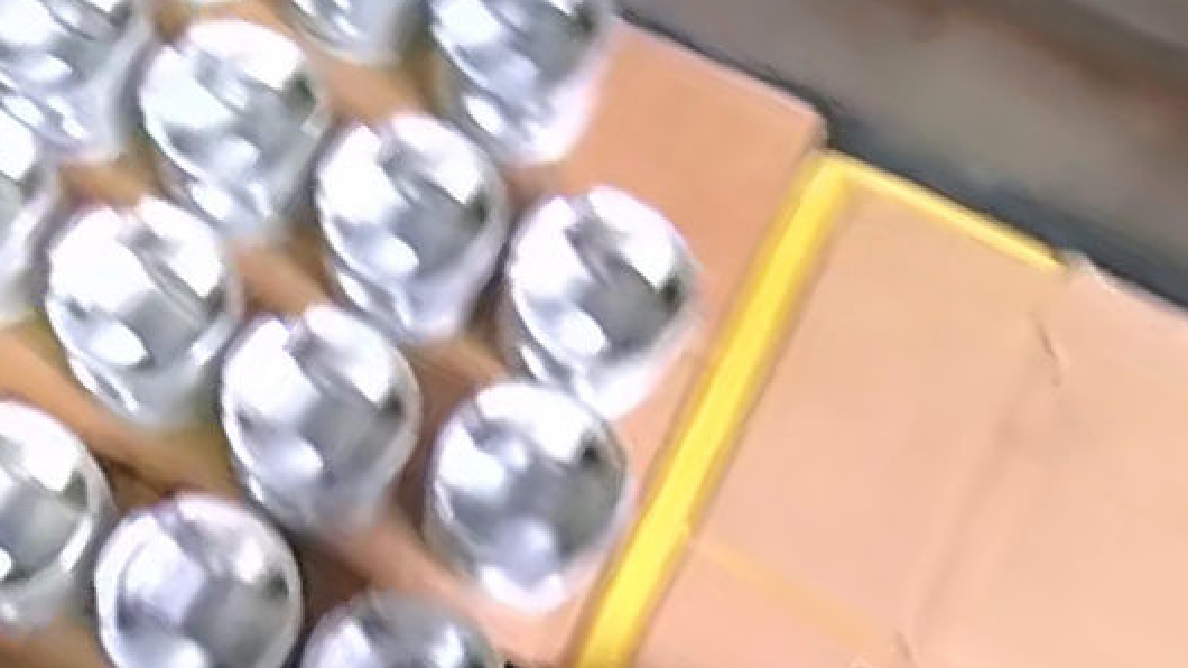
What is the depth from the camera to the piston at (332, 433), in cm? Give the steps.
Edges: (322, 303), (322, 535)
Real span parallel to the image plane: about 11.4 cm
Span in pixels = 535 - 303 = 232 px
Focal length: about 1510 px
Distance = focal length * real span / span in pixels = 1510 * 11.4 / 232 = 74.2 cm
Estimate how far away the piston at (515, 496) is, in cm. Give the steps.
Edges: (526, 380), (526, 613)
Real span parallel to the image plane: about 11.4 cm
Span in pixels = 613 - 380 = 233 px
Distance = focal length * real span / span in pixels = 1510 * 11.4 / 233 = 73.9 cm
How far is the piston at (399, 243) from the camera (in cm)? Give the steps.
Edges: (410, 113), (412, 346)
Real span parallel to the image plane: about 11.9 cm
Span in pixels = sqrt((412 - 410)^2 + (346 - 113)^2) = 233 px
Distance = focal length * real span / span in pixels = 1510 * 11.9 / 233 = 77.1 cm
